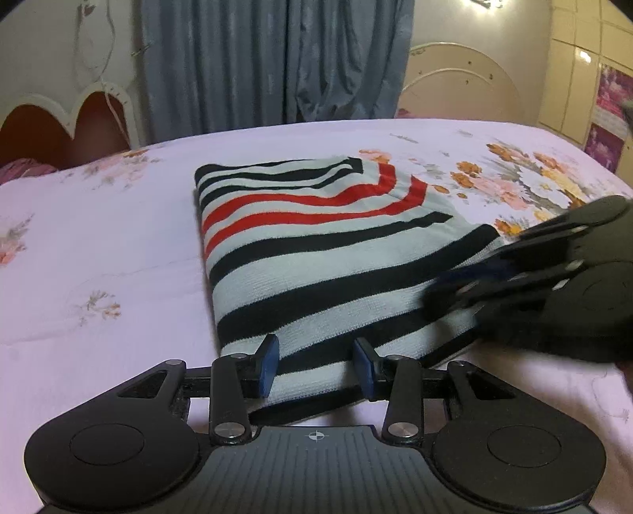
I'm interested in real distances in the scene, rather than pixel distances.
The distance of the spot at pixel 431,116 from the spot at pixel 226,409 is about 2242 mm.
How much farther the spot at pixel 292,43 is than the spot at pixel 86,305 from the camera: 981 mm.
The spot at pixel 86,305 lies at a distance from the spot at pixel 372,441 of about 306 mm.
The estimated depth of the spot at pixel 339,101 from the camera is 1417 mm.
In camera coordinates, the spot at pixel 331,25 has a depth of 1185 mm.
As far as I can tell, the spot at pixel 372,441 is 59 mm from the camera.
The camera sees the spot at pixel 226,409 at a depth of 70 mm.
